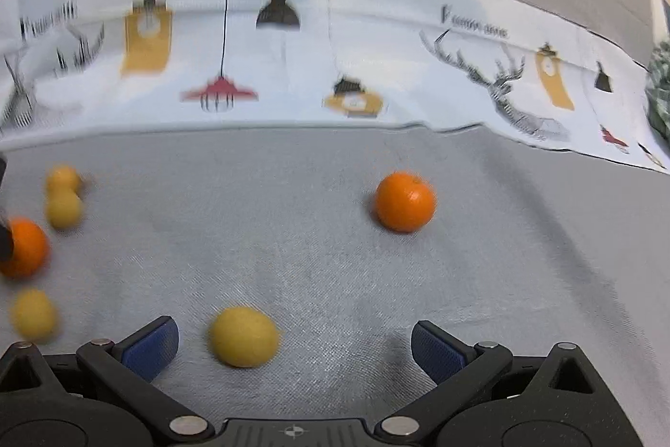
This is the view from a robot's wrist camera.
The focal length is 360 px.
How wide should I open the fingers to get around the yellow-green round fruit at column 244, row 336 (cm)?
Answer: Somewhere near 3cm.
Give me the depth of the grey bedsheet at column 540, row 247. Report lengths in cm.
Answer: It's about 21cm away.
